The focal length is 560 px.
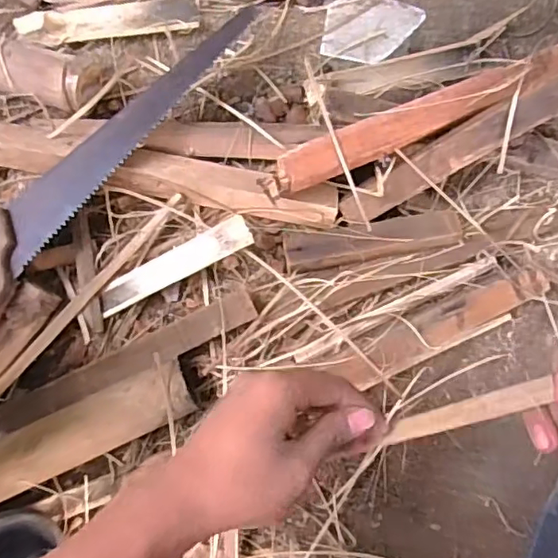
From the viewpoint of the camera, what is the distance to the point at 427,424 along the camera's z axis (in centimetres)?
33.8

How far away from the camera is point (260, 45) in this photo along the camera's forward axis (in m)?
0.546

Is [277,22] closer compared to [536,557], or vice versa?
[536,557]

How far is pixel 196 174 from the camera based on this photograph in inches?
19.67

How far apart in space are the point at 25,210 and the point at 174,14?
24.0 centimetres

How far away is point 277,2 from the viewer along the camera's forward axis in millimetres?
554

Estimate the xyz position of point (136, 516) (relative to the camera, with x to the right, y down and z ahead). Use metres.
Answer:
(-0.072, 0.119, 0.277)

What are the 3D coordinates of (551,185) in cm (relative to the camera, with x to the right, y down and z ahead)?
(25.4, -8.7, 53.4)

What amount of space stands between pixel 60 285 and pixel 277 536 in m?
0.302

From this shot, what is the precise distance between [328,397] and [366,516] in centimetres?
22.4

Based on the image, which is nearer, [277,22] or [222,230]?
[222,230]

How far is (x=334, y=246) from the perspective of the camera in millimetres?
504

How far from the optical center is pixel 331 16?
55.2cm

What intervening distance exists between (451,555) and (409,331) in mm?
203

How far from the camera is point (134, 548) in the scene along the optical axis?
0.265 m

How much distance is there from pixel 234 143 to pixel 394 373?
259 millimetres

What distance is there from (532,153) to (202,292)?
32.5cm

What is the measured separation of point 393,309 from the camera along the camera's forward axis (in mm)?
502

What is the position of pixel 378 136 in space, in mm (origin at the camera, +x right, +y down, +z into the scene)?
(85, -122, 482)

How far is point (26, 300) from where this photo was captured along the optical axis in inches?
18.69

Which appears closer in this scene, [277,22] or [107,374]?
[107,374]
